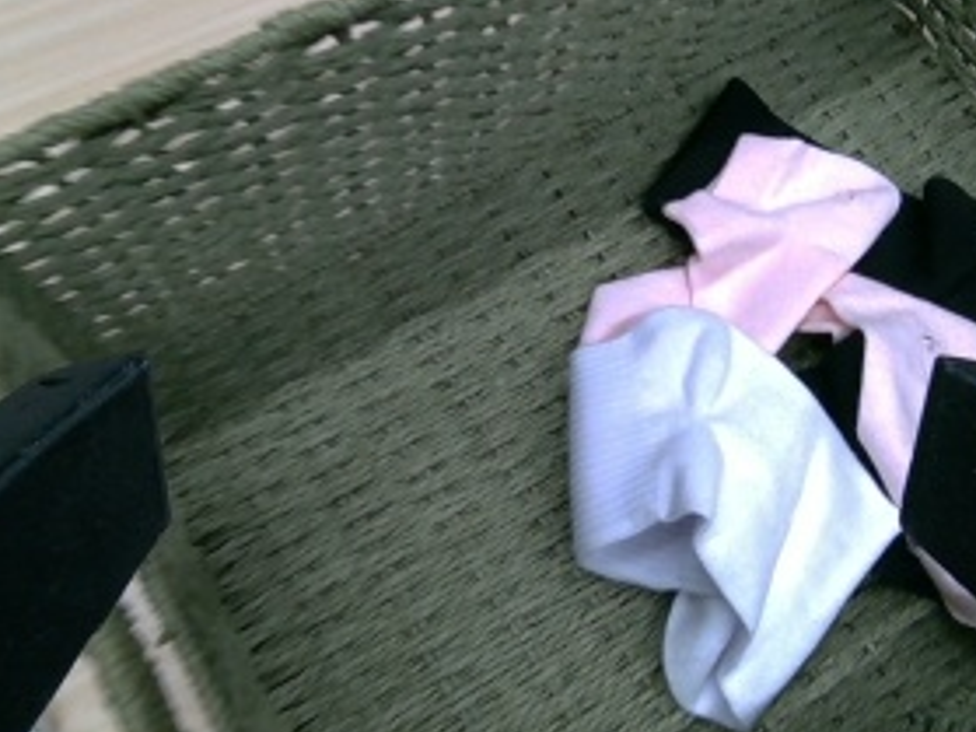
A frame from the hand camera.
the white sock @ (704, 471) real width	4.7 inches.
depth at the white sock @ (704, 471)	9.0 inches.
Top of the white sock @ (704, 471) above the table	2.4 inches.
